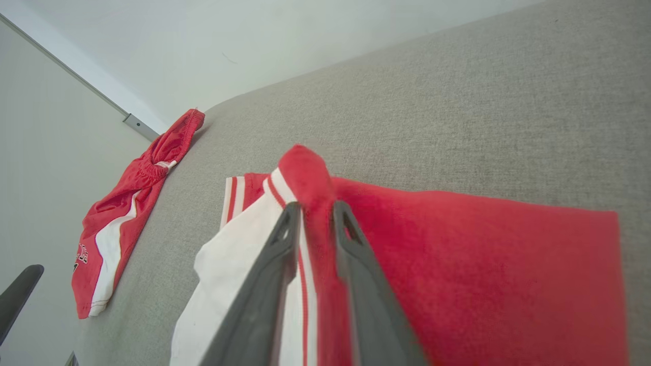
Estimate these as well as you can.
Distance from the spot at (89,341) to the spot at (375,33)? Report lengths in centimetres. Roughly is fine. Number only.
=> 59
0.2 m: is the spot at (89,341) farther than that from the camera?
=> yes
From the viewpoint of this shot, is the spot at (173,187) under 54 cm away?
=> yes
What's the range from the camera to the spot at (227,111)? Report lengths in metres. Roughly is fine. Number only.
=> 0.42
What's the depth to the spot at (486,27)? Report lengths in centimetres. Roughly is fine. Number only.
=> 21
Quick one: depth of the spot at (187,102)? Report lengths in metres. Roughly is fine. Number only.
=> 0.80
